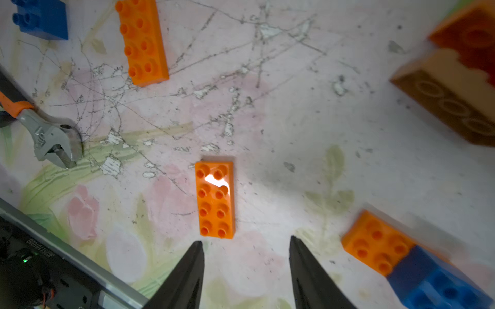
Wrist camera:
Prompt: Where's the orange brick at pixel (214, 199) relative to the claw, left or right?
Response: left

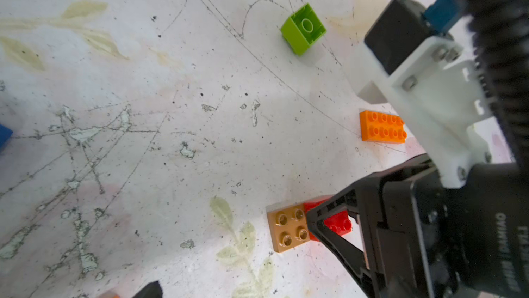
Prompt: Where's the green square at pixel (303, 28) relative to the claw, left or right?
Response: right

